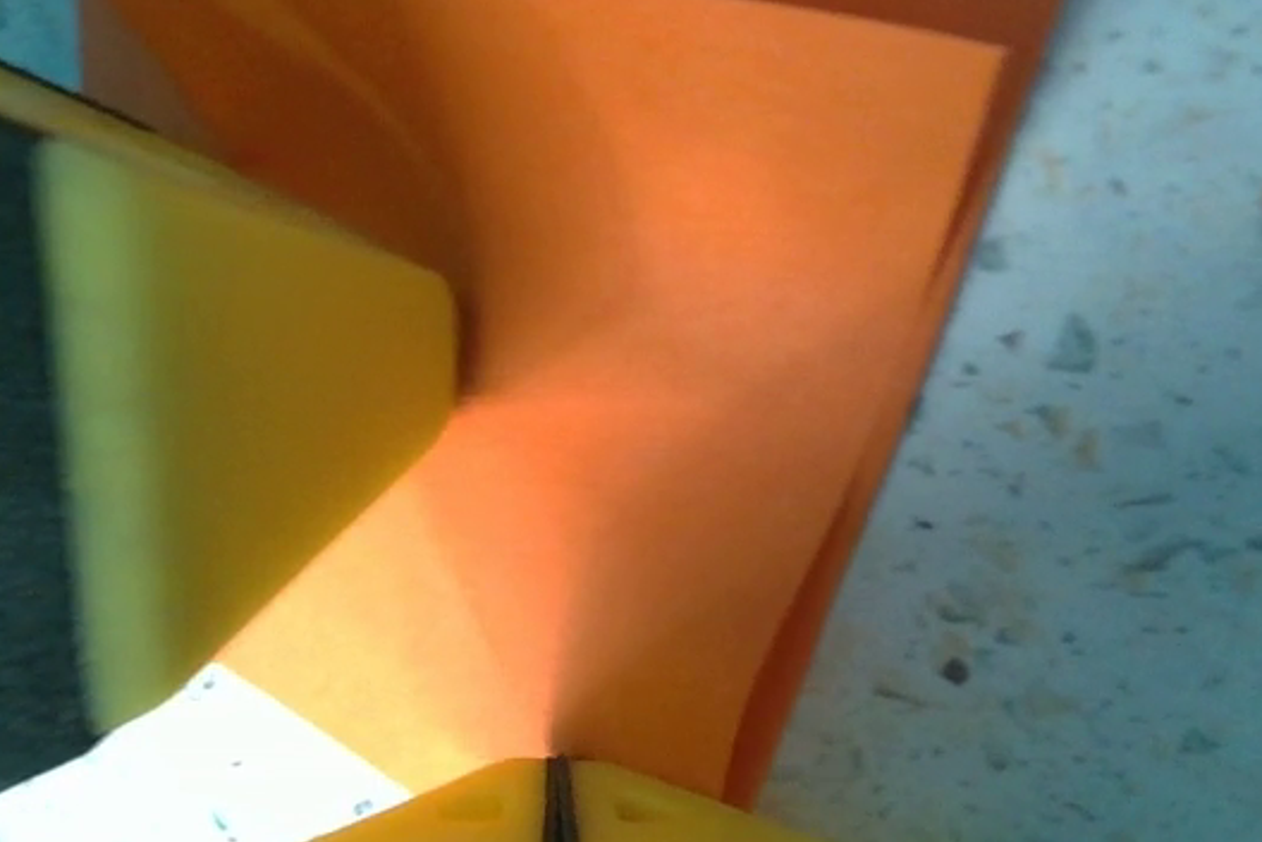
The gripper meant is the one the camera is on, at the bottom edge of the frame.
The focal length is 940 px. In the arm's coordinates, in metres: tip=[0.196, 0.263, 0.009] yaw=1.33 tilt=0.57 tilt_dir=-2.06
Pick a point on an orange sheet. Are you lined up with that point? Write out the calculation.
Orange sheet: at (699, 204)
Where the gripper would land: (577, 788)
Error right in the image ≈ 0.011 m
Error up in the image ≈ 0.058 m
Image right, in the arm's axes = (cos(yaw), sin(yaw)) = (cos(1.33), sin(1.33)) = (0.238, 0.971)
Image up, in the arm's axes = (-sin(yaw), cos(yaw)) = (-0.971, 0.238)
Move = error right × image right + error up × image up = 0.011 × (0.238, 0.971) + 0.058 × (-0.971, 0.238) = (-0.054, 0.024) m
New position = tip + move = (0.196, 0.263) + (-0.054, 0.024) = (0.142, 0.287) m
Distance to move = √((-0.054)² + 0.024²) = 0.059 m
Lined up (within 0.02 m)? 0.059 ≥ 0.02, so no
